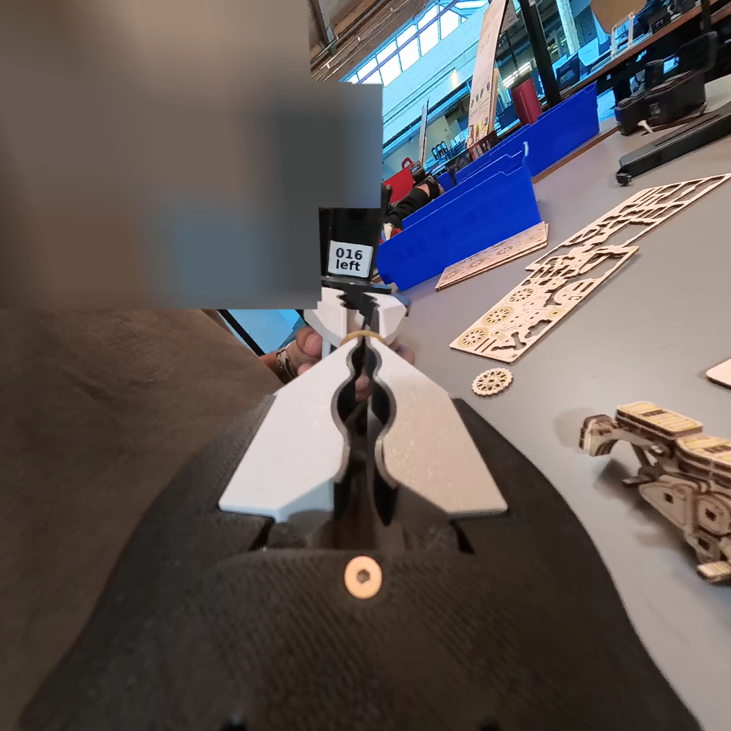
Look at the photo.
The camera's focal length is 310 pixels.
Q: Need depth of the spot at pixel (642, 702) from the camera.
A) 181 millimetres
B) 39 millimetres
C) 389 millimetres
D) 84 millimetres
A: B)
Q: closer one? the spot at pixel (78, 433) / the spot at pixel (641, 95)
A) the spot at pixel (78, 433)
B) the spot at pixel (641, 95)
A: A)
Q: Depth estimate for the spot at pixel (486, 89), please.
A) 4159 millimetres
B) 526 millimetres
C) 1047 millimetres
D) 2087 millimetres
A: C)
Q: How far is the spot at pixel (78, 433) located from the spot at pixel (462, 413)?
A) 151 millimetres
B) 91 millimetres
A: A)
Q: How far away from the viewer does the spot at pixel (635, 554) sit?
A) 122 millimetres
B) 30 millimetres
C) 60 millimetres
D) 246 millimetres
A: A)
Q: Which one is less deep in the scene, the spot at pixel (462, 413) or the spot at pixel (627, 517)?
A) the spot at pixel (627, 517)
B) the spot at pixel (462, 413)
A: B)
Q: What distance is there between the spot at pixel (642, 702) and the spot at pixel (641, 95)?
A) 1807 millimetres
B) 891 millimetres
C) 3664 millimetres
D) 440 millimetres
A: B)
